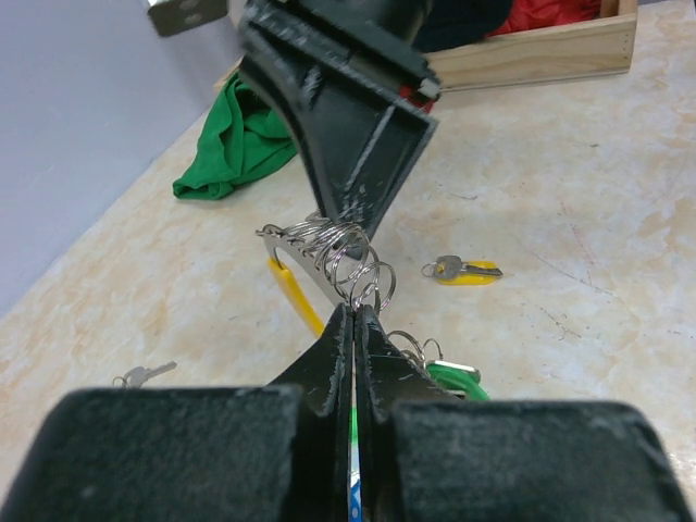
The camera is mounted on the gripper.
Operator: What's the camera depth reading for the point at (151, 350) in meters?
Robot: 0.390 m
Operator: From the viewpoint of this shot, is the point at (523, 307) under 0.17 m away?
Robot: no
Operator: What's the distance to the point at (459, 300) from the camera position in meters?
Robot: 0.320 m
